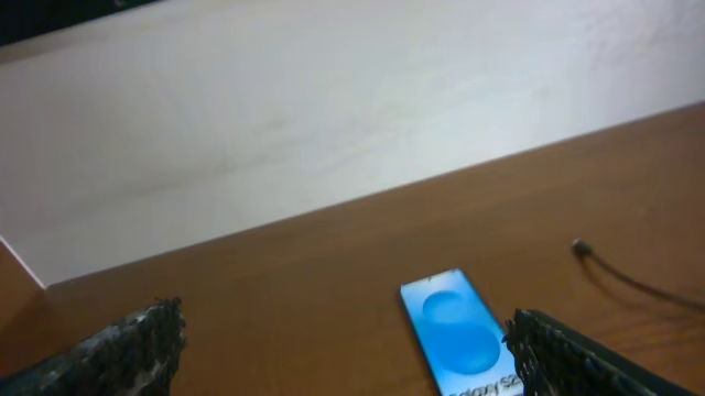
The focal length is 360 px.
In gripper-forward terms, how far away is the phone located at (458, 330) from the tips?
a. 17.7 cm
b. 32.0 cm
a
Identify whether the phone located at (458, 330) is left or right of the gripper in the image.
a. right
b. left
a
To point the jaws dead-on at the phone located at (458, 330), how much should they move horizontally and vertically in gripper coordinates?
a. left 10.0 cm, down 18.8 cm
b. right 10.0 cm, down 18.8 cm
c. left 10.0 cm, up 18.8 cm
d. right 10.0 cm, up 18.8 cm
b
